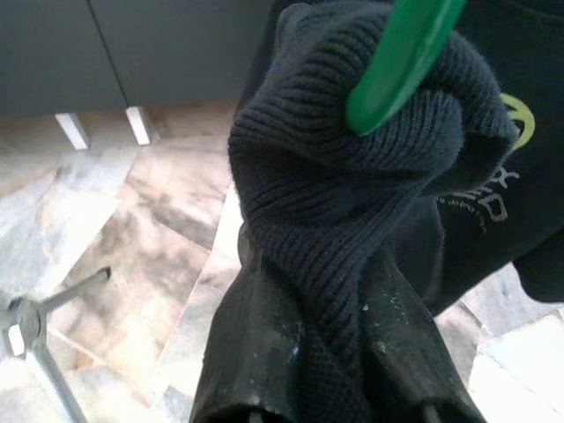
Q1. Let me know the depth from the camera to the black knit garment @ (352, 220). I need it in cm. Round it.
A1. I'd say 6 centimeters.

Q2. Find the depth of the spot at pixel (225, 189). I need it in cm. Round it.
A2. 103 centimeters.

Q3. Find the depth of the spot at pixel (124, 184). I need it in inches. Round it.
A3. Estimated at 40 inches.

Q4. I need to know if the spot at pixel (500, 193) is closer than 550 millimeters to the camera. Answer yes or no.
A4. Yes

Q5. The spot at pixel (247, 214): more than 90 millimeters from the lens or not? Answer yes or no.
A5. No

